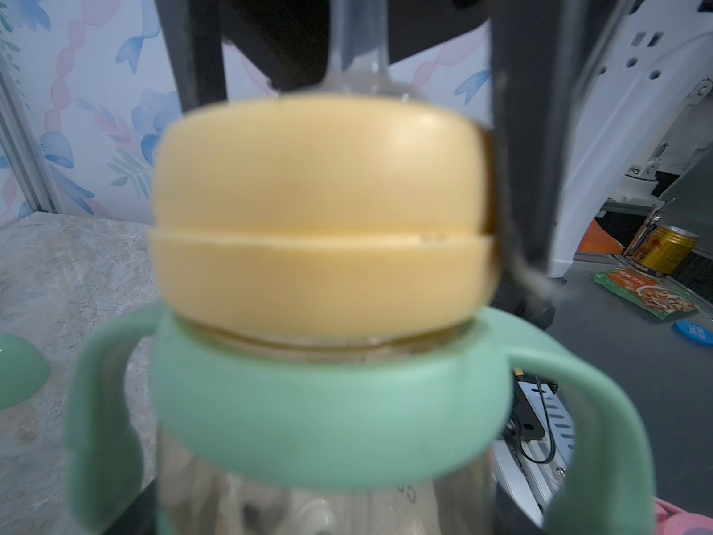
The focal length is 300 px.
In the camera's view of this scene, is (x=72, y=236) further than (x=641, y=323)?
No

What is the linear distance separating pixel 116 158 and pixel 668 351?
3.202 feet

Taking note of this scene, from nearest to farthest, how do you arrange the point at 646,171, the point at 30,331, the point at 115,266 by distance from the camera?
the point at 30,331, the point at 115,266, the point at 646,171

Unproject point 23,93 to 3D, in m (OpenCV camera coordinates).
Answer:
(-0.572, -0.281, 0.457)

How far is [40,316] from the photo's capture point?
324 mm

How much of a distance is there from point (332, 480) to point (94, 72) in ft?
2.244

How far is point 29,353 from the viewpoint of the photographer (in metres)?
0.254

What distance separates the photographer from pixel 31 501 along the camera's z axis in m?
0.198

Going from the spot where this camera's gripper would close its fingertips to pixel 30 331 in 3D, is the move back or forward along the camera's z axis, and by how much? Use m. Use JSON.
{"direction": "forward", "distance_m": 0.212}

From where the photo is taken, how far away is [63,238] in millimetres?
448

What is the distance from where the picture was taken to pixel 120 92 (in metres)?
0.475

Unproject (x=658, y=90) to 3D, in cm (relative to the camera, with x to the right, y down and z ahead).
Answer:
(21.8, -12.1, 24.6)

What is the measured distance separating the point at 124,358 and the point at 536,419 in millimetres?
395

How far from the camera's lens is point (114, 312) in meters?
0.351

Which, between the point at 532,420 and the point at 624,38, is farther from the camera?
the point at 532,420

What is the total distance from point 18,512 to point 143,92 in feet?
1.798

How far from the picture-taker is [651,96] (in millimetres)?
248

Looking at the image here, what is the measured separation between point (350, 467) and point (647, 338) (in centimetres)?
66.1

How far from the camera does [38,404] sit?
0.250m

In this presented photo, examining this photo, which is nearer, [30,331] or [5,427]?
[5,427]

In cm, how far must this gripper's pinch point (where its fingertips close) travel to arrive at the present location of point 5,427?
34.0

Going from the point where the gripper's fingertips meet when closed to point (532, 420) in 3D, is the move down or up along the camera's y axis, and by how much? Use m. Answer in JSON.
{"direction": "down", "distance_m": 0.102}

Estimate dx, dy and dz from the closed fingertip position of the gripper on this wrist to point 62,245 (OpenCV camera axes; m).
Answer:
(-0.464, -0.085, 0.338)

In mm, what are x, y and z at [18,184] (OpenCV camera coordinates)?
(-631, -146, 493)

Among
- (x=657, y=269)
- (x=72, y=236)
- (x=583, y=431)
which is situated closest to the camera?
(x=583, y=431)

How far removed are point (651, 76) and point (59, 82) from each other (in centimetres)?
76.2

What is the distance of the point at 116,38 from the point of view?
1.440ft
